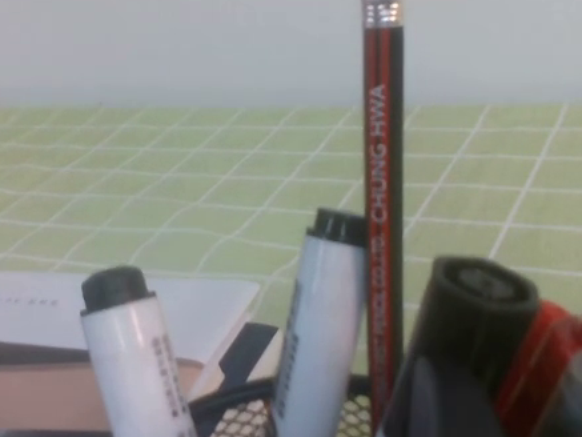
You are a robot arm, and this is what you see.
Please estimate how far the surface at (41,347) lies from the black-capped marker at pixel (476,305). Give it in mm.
199

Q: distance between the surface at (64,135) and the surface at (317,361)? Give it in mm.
554

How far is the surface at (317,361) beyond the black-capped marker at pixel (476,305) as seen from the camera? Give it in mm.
49

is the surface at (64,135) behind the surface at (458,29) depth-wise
yes

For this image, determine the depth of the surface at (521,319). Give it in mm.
121

